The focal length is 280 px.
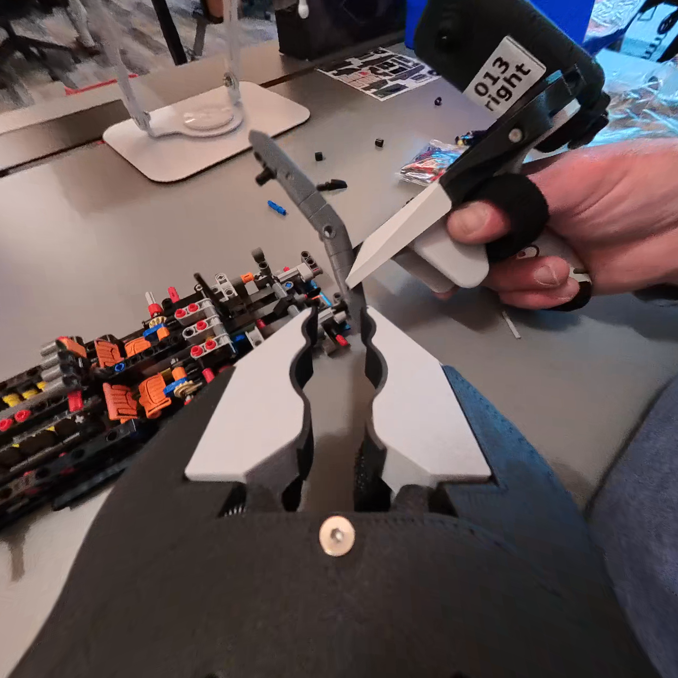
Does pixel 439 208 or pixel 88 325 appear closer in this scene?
pixel 439 208

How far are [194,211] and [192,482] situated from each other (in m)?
0.294

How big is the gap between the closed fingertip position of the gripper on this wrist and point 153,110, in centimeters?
46.3

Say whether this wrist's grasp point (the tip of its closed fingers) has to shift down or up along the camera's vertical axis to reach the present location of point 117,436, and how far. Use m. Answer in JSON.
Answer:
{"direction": "down", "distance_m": 0.068}

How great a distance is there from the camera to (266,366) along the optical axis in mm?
94

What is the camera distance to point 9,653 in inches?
5.00

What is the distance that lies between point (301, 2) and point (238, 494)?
1.445ft

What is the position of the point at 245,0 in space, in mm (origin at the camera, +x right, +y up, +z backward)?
(-1028, 3713, -3120)

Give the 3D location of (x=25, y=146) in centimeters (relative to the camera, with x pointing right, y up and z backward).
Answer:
(-38.5, 23.7, -34.9)

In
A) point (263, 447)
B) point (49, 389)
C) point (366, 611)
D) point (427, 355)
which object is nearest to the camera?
point (366, 611)

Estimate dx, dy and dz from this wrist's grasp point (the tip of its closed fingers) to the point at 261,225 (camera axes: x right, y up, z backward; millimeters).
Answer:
(-74, 93, -119)

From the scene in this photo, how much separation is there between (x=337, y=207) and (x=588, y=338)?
237mm

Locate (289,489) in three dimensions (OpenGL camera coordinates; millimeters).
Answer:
(-27, -83, -157)

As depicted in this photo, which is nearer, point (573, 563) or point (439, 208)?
point (573, 563)

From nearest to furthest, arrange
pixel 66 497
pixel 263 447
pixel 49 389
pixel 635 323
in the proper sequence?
pixel 263 447
pixel 49 389
pixel 66 497
pixel 635 323

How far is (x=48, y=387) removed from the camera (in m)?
0.129

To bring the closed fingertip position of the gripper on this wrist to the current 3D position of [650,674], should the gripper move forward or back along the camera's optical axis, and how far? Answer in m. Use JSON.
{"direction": "back", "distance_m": 0.113}

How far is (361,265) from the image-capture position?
0.493ft

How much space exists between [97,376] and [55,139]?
405mm

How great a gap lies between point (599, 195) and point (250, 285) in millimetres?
223

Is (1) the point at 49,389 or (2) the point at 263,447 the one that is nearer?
(2) the point at 263,447

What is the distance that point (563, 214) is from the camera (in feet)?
0.491

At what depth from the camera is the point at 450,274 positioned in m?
0.156

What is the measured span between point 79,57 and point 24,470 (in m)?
4.224

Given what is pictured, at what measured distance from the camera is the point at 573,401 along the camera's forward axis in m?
0.182

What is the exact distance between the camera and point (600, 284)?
17.4 centimetres

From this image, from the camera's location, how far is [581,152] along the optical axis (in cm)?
14.2
